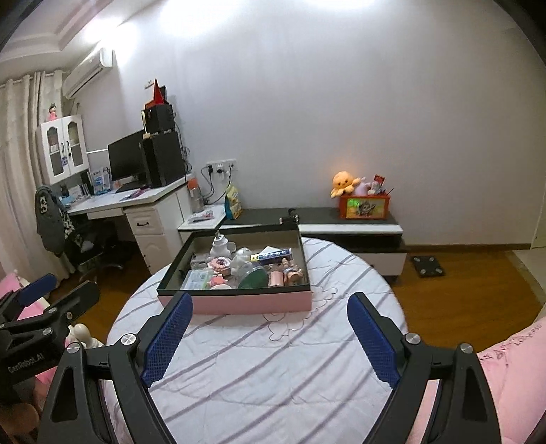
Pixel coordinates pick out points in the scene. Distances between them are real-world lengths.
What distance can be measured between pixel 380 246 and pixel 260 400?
123.4 cm

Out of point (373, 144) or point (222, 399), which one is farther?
point (373, 144)

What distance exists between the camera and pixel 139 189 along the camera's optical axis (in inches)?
56.16

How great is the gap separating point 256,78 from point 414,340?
5.268 ft

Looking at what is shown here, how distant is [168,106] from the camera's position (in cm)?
130.1

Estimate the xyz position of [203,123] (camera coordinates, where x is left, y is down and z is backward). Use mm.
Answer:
(513, -743, -1460)

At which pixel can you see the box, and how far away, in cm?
(251, 302), 34.6 cm

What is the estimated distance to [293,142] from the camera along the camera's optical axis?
143.0 cm

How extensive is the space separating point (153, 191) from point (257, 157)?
75.5 centimetres

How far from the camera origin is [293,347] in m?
0.285

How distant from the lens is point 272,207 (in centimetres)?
165.5

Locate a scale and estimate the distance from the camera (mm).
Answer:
(428, 266), 1363 mm

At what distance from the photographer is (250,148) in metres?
1.494

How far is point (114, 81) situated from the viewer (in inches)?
53.42

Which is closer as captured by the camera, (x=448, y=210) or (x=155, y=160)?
(x=155, y=160)

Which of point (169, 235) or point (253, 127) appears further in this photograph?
point (253, 127)

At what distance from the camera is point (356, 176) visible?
4.746 feet

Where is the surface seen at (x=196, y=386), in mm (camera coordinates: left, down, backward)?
(106, 227, -226)

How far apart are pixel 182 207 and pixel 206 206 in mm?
223
